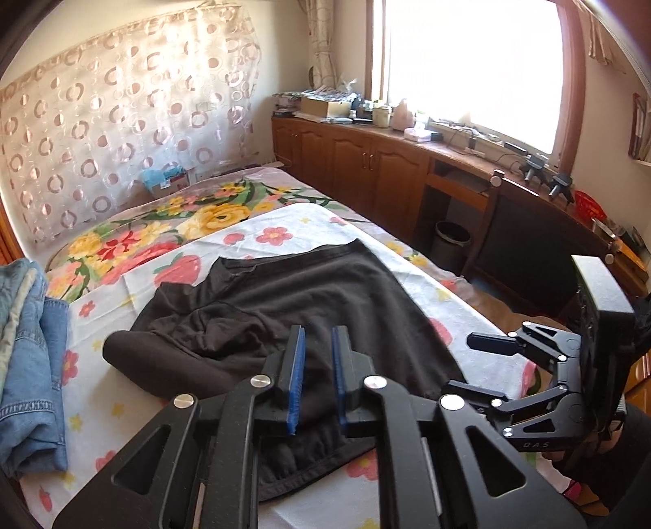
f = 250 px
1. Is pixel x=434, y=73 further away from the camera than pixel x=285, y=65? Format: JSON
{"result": false}
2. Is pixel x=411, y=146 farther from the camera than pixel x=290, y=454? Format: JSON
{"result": true}
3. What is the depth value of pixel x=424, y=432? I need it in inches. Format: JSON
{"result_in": 2.4}
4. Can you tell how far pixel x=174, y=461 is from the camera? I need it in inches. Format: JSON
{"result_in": 1.6}
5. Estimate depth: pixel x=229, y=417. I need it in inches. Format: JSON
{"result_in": 2.4}
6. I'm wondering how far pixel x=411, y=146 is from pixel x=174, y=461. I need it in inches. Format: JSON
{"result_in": 54.4}
